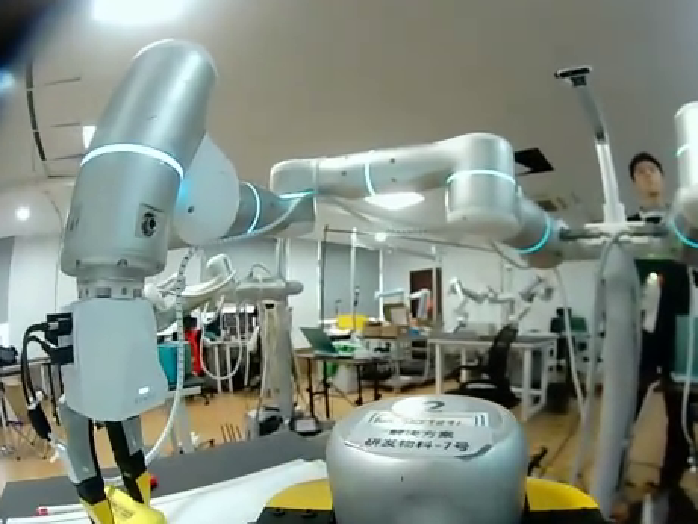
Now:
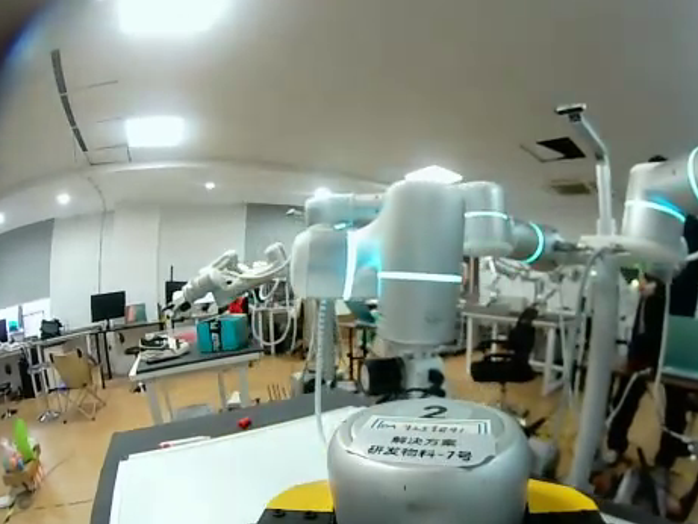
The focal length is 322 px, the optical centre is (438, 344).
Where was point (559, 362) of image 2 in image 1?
[536, 386]
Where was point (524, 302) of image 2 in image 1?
[491, 327]
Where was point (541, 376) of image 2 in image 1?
[520, 402]
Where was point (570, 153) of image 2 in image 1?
[537, 167]
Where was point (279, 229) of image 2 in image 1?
[235, 257]
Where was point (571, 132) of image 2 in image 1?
[540, 142]
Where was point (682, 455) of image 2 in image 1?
[683, 468]
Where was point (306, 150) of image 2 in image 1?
[263, 169]
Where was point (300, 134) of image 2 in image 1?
[257, 149]
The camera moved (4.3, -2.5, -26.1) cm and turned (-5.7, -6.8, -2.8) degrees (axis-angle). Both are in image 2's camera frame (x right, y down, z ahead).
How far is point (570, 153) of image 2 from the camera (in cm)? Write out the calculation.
Match in image 1: (537, 167)
Lens distortion: too large to triangulate
Depth: about 286.0 cm
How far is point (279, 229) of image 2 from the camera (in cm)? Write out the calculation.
Match in image 1: (235, 257)
Lens distortion: too large to triangulate
Depth: about 452.4 cm
